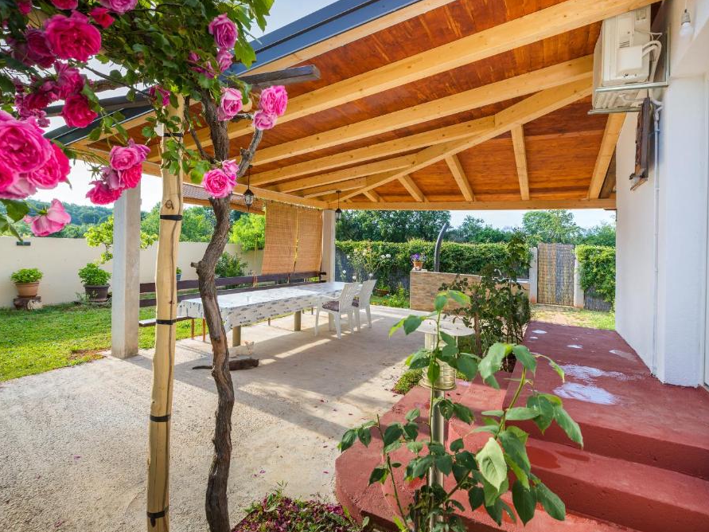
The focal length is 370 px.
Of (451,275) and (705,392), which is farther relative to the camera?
(451,275)

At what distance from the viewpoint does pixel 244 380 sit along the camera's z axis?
3.99m

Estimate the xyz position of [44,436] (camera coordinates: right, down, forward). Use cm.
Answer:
(-233, 127, 271)

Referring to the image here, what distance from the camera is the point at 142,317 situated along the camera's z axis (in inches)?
279

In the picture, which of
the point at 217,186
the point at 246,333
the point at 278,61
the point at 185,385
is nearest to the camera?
the point at 217,186

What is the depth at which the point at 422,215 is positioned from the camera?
18.0 m

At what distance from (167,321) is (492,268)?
3.68 m

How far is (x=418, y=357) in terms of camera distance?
1111 mm

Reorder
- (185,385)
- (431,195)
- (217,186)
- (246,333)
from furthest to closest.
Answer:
1. (431,195)
2. (246,333)
3. (185,385)
4. (217,186)

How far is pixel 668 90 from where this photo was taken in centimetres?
237

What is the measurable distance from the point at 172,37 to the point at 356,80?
2.18 meters

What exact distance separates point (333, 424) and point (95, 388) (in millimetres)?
2458

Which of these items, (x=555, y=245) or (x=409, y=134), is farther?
(x=555, y=245)

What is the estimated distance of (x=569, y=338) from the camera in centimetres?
382

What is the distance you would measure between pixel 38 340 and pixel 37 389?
223 centimetres

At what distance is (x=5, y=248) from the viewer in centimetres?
747

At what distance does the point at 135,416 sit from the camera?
3.07 m

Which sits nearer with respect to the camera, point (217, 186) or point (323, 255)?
point (217, 186)

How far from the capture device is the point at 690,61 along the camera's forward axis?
2.11 m

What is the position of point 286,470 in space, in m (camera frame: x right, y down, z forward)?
(-0.44, 1.32, 2.39)

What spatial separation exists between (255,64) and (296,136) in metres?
1.88

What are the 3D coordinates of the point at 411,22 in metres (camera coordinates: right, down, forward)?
(0.37, -1.57, 2.44)

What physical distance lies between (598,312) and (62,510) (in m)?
10.3
